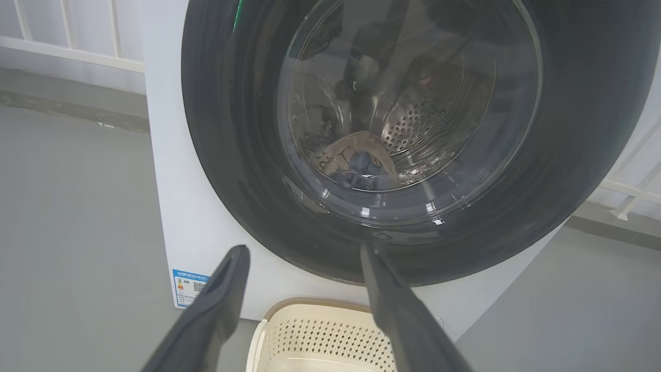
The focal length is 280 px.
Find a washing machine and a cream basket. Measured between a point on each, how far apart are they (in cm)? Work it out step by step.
Washing machine: pixel (444, 99), depth ≈ 33.7 cm
Cream basket: pixel (320, 369), depth ≈ 51.0 cm
Gap in the image plane ≈ 45.8 cm
Depth gap = 51.0 - 33.7 = 17.3 cm
Straight-line distance = √(gap in the image plane² + depth gap²) = √(45.8² + 17.3²) = 49.0 cm
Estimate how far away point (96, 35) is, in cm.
91.4
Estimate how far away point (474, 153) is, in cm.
35.5
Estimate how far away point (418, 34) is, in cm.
29.3
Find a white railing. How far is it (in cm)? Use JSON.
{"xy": [37, 46], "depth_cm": 93.4}
